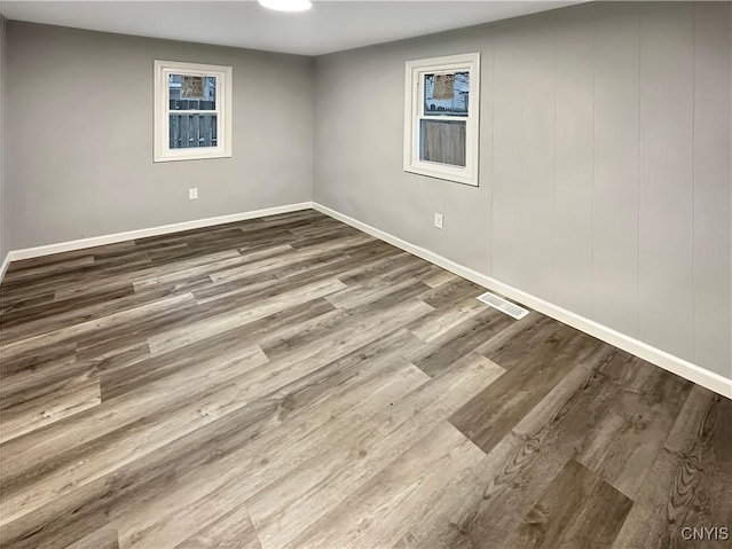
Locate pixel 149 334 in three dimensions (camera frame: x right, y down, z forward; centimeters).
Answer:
(-147, 40, 287)

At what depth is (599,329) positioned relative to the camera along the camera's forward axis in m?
2.90

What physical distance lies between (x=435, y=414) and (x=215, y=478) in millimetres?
1065

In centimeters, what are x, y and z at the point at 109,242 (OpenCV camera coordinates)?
(-281, -35, 463)

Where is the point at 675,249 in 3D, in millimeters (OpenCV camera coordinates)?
(1784, -146, 2448)

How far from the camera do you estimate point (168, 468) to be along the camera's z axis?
1.79 m

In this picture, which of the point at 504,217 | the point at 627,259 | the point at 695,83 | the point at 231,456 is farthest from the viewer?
the point at 504,217

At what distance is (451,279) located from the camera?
3.91 meters

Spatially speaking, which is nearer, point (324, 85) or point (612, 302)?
point (612, 302)

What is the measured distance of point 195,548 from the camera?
1450 millimetres

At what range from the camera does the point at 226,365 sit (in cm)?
254

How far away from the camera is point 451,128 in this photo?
3960 millimetres

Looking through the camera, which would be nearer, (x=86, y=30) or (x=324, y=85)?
(x=86, y=30)

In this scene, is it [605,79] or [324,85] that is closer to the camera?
[605,79]

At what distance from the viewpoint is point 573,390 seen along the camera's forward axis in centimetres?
236

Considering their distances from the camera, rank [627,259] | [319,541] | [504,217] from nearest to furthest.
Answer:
[319,541] → [627,259] → [504,217]

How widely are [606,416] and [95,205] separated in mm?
4904

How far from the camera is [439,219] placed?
13.6 ft

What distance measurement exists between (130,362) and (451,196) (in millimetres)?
2922

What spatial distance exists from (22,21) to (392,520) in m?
4.93

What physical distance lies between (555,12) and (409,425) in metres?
2.84

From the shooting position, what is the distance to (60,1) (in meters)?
3.05

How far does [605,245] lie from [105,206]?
473 centimetres
